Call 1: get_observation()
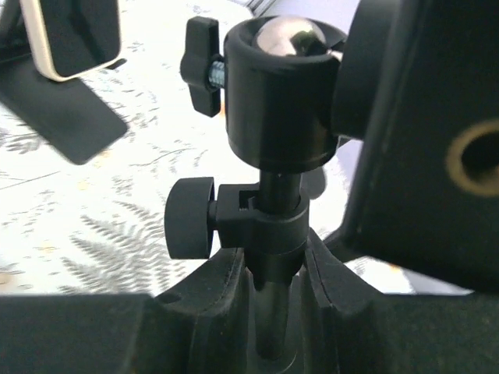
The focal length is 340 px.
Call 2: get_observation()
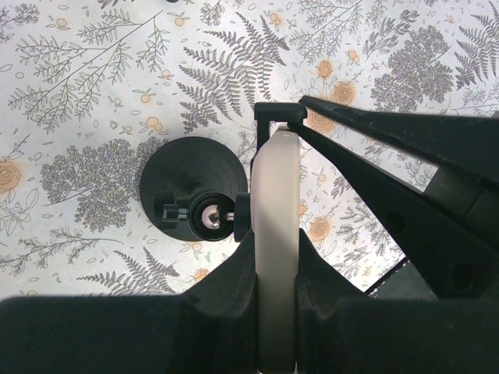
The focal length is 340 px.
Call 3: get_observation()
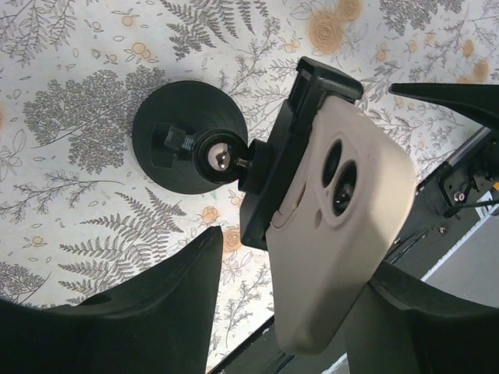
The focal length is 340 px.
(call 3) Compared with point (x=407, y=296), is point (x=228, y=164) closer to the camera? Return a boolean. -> false
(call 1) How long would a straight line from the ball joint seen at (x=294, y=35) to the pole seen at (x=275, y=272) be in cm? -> Approximately 7 centimeters.
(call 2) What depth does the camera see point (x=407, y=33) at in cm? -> That's 43 centimeters.
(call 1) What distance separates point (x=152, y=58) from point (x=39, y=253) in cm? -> Just about 27 centimeters.
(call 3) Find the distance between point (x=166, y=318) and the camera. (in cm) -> About 8 centimeters from the camera.
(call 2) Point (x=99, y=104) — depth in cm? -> That's 35 centimeters.
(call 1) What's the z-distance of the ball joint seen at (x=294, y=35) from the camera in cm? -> Looks like 7 centimeters.
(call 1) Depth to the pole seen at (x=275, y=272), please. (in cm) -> Roughly 11 centimeters.
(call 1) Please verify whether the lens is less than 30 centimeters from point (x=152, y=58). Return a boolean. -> false
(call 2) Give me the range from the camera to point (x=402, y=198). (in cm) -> About 12 centimeters.
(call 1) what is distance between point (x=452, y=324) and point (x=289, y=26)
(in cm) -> I get 6 centimeters.
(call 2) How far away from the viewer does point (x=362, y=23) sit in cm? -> It's roughly 41 centimeters from the lens.
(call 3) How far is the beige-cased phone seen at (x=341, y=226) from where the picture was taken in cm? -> It's 9 centimeters away.
